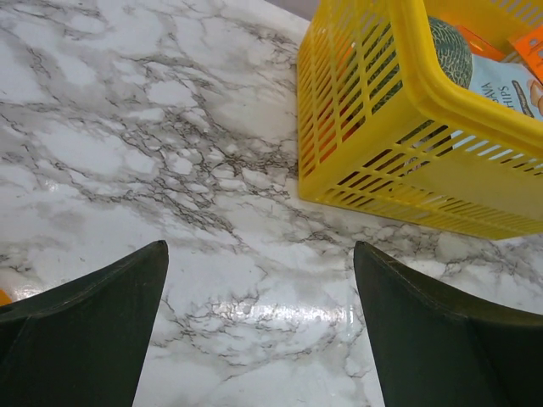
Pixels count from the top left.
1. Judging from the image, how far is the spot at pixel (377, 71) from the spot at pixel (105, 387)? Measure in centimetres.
29.0 cm
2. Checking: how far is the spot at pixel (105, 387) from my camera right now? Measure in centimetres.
9.5 cm
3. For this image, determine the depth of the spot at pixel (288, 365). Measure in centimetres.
34.3 cm
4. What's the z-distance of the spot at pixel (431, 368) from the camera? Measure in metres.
0.077 m
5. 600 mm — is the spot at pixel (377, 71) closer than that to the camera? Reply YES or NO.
YES
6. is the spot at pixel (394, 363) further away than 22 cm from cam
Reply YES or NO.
NO
